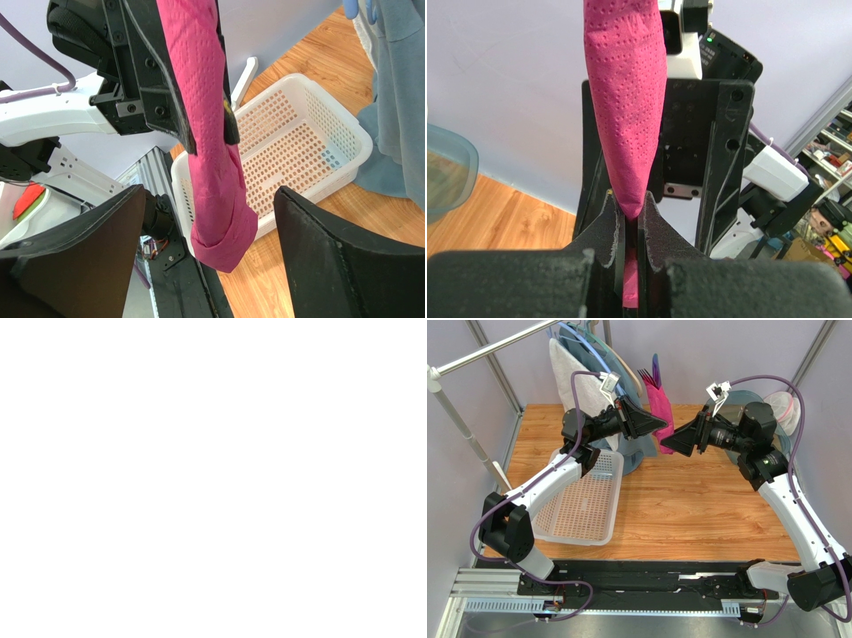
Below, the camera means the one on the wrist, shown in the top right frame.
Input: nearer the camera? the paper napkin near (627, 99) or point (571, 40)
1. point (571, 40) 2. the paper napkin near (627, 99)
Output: 2
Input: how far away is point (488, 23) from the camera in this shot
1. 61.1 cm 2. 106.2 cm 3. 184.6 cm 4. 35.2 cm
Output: 1
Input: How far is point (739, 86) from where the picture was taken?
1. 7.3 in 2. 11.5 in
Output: 1
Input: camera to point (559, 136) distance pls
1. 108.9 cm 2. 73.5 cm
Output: 2
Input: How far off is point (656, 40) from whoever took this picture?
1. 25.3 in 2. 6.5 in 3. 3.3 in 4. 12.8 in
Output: 3
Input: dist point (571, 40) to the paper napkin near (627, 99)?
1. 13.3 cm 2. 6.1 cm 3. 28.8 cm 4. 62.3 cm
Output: 4
